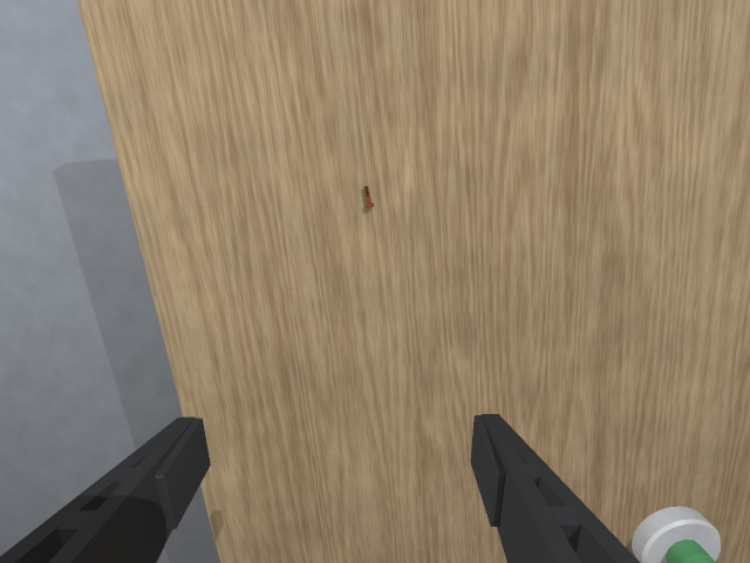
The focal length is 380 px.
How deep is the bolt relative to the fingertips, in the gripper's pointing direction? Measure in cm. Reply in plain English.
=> Around 25.3 centimetres forward.
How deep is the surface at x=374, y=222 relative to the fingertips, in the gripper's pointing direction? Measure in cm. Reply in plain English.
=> Around 25.8 centimetres forward.
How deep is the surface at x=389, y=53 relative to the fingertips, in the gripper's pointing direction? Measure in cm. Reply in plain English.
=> Around 26.6 centimetres forward.
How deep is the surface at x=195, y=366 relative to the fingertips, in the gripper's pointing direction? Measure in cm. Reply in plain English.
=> Around 24.4 centimetres forward.
